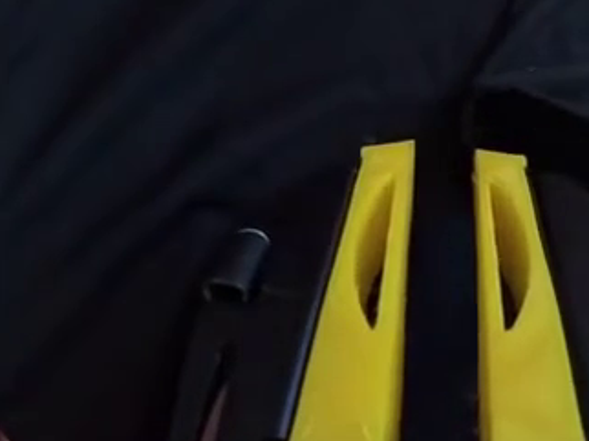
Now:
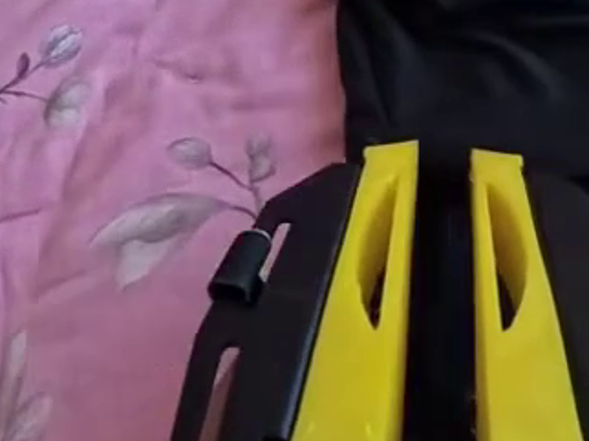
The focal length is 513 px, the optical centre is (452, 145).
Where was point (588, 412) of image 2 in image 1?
on the gripper
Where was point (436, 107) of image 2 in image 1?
[183, 228]
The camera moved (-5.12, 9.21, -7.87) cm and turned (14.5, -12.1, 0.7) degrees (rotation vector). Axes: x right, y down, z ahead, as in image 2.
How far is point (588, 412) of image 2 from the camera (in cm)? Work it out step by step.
Match in image 1: it moves with the camera, so can't triangulate
Depth ≈ 6.5 cm
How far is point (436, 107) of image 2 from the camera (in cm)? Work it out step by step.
Match in image 1: (183, 228)
Lens distortion: too large to triangulate
Depth ≈ 24.9 cm
